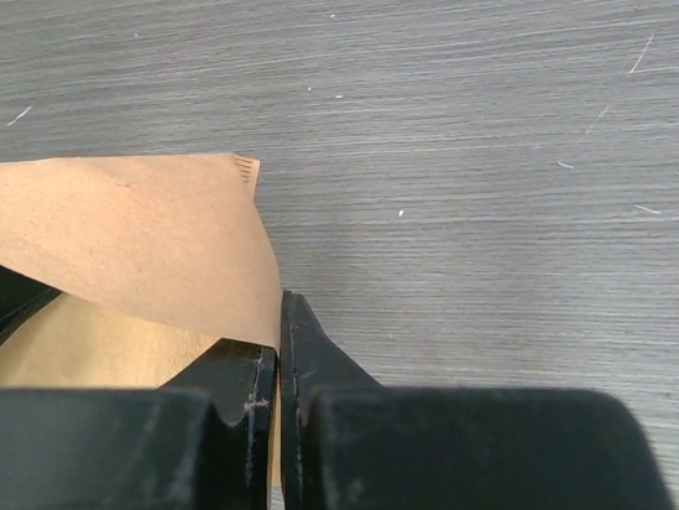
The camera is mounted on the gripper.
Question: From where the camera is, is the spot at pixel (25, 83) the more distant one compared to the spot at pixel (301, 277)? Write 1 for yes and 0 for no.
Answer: 1

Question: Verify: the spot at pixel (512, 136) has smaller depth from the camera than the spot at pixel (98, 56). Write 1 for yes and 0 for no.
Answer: 1

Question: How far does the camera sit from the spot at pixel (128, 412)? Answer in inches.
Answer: 1.3

